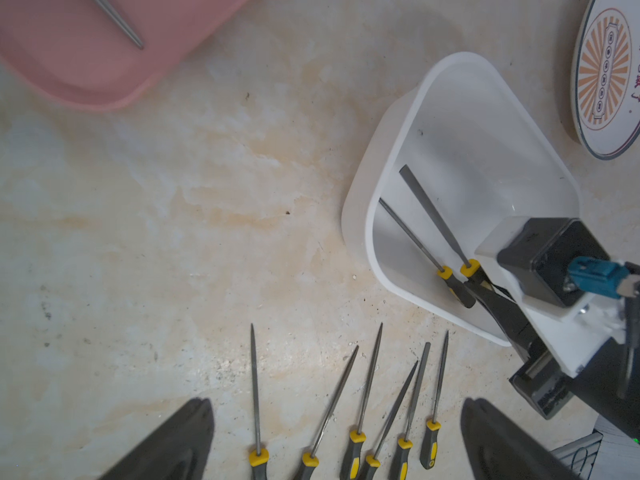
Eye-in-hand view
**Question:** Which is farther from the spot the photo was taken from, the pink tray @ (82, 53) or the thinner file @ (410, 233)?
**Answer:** The thinner file.

